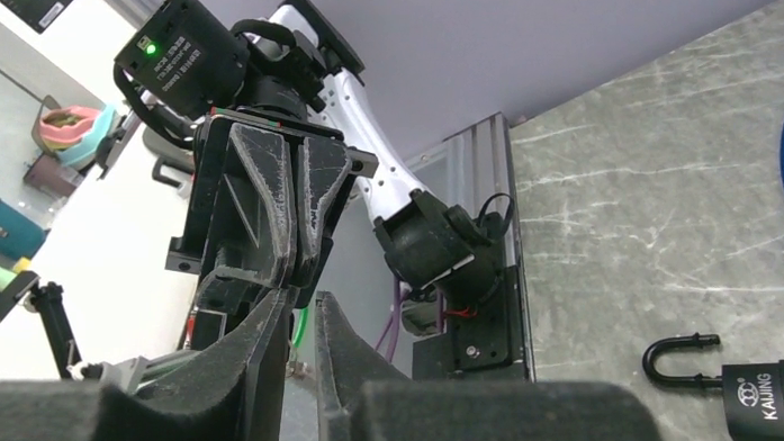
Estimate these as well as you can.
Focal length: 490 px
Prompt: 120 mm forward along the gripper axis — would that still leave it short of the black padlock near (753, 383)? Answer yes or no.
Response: no

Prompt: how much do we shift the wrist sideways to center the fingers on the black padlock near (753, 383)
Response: 292 mm right

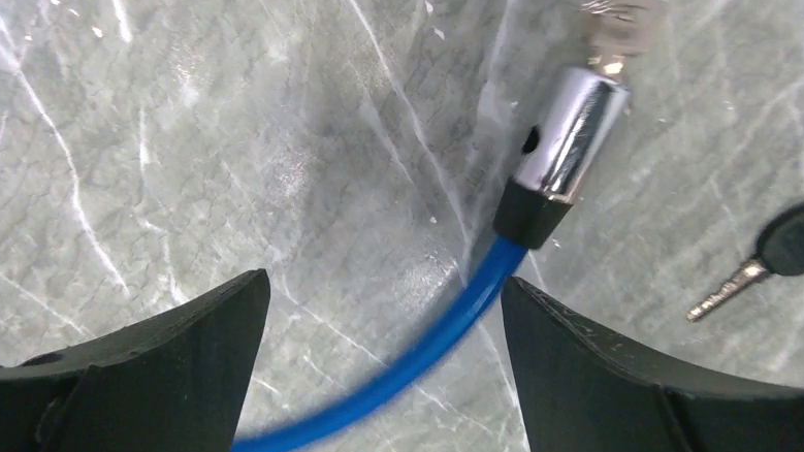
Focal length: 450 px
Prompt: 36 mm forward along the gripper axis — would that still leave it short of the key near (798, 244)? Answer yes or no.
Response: no

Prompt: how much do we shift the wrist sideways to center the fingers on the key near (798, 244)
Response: 157 mm right

